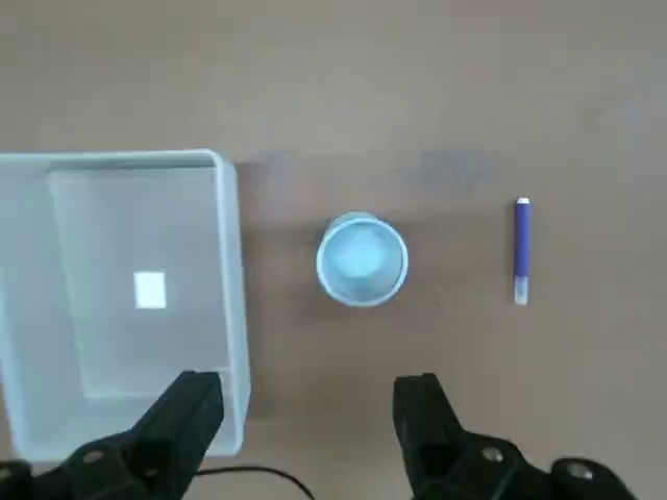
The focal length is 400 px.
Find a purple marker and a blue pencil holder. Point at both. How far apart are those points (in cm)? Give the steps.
Purple marker: at (521, 250), depth ≈ 49.1 cm
Blue pencil holder: at (361, 260), depth ≈ 49.2 cm
Gap across the image ≈ 19.7 cm
Depth gap = 49.2 − 49.1 = 0.1 cm
Straight-line distance = √(gap across the image² + depth gap²) = √(19.7² + 0.1²) = 19.7 cm
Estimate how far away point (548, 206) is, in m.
0.490
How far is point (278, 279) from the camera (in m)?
0.501
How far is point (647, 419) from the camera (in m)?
0.552
